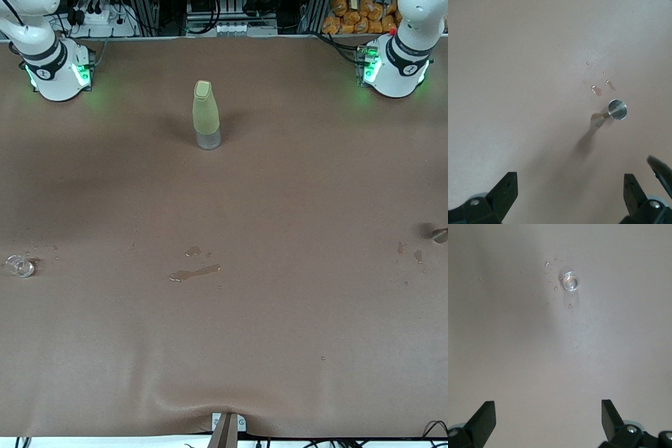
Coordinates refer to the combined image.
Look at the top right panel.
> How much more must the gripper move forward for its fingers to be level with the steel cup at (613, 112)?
Roughly 27 cm ahead of the tips.
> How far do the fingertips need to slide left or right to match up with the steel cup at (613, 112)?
Maybe 8 cm to the right.
